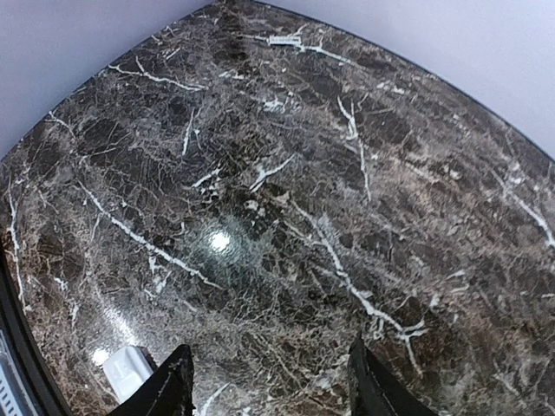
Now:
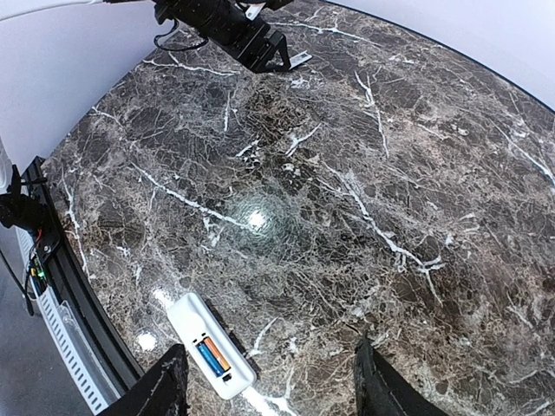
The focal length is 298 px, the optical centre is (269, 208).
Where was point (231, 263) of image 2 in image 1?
[177, 314]
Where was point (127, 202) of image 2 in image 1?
[69, 227]
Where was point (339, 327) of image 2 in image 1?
[301, 399]
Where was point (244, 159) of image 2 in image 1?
[202, 190]
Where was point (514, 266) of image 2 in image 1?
[503, 330]
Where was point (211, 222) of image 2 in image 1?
[157, 263]
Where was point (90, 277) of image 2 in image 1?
[26, 308]
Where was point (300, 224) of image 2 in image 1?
[261, 276]
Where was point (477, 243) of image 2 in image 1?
[465, 305]
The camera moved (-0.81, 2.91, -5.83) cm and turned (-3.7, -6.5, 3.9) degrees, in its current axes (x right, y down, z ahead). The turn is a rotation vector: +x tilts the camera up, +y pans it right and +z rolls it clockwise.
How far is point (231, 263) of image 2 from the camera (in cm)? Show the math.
Match in image 1: (177, 314)
Lens distortion: too large to triangulate
Depth: about 35.7 cm
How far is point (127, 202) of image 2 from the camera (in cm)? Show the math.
Match in image 1: (69, 227)
Lens distortion: too large to triangulate
Depth: about 43.4 cm
